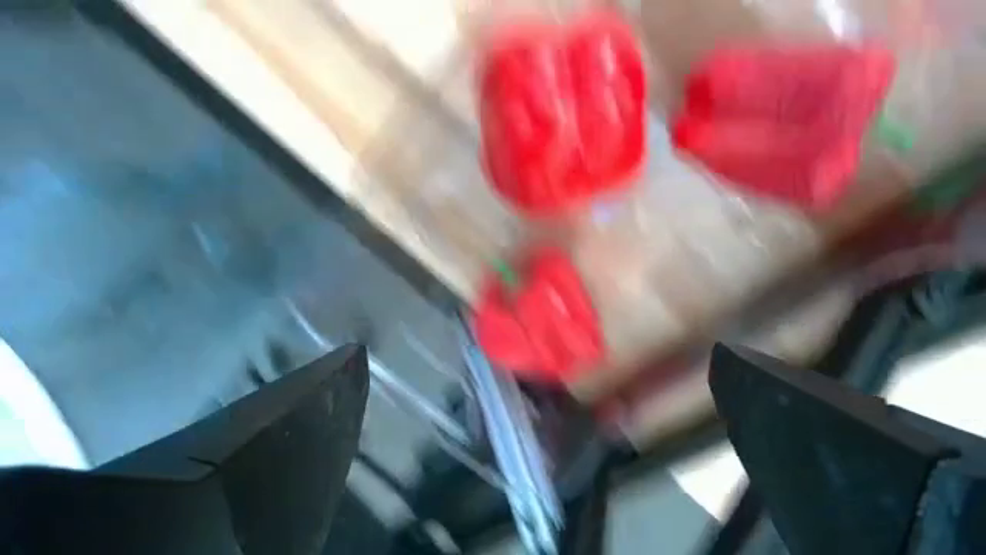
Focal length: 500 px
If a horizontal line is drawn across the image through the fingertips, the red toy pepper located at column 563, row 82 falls above it.
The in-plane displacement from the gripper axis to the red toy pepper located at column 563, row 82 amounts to 1.2 cm to the right and 5.9 cm up.
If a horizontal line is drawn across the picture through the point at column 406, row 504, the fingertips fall above it.
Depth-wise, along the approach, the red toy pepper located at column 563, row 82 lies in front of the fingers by 10.1 cm.
